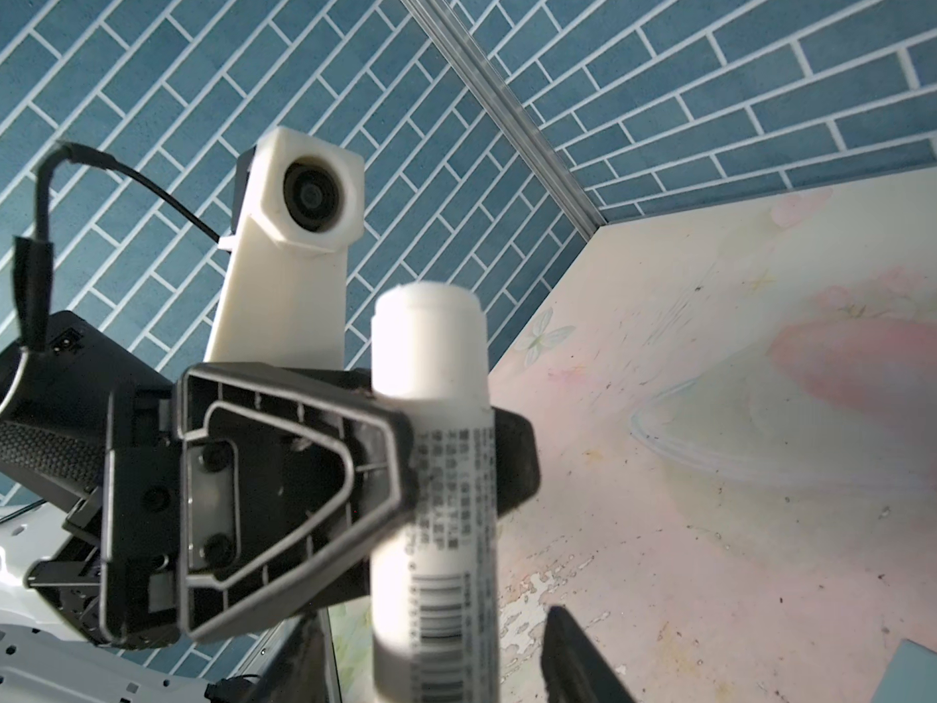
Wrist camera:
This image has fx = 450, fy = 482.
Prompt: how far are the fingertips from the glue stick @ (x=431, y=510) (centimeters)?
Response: 3.3

